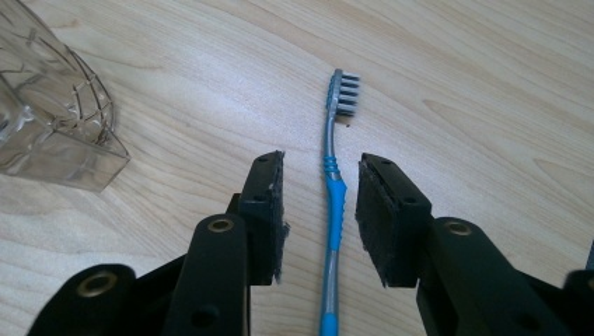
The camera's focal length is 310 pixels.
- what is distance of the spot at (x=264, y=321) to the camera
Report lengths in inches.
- around 6.2 inches
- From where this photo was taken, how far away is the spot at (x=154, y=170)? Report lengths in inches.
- around 6.8 inches
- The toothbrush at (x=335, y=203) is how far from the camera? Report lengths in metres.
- around 0.163 metres
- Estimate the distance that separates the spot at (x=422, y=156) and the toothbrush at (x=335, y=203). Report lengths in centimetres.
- around 6.4 centimetres
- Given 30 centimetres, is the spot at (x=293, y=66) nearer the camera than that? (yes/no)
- yes
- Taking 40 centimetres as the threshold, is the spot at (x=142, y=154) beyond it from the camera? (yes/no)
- no
